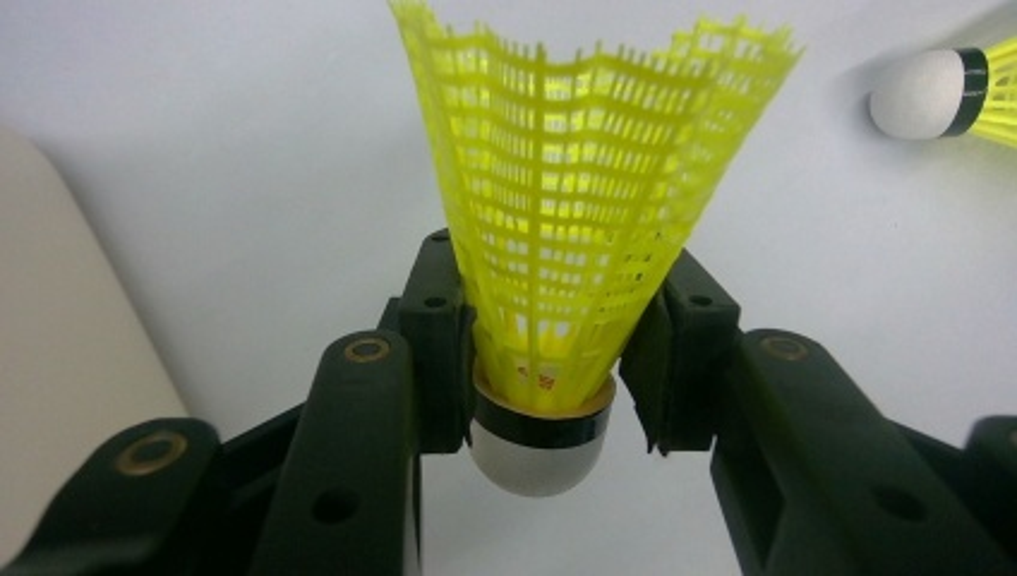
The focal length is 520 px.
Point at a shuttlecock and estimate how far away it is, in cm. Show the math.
Location: (943, 94)
Edges: (943, 51), (943, 135)
Span in the image = 135 - 51 = 84 px
Actual span ≈ 2.5 cm
Depth = focal length * actual span / span in the image = 520 * 2.5 / 84 = 15.5 cm
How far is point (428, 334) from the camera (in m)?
0.08
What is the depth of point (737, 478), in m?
0.07
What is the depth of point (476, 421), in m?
0.09
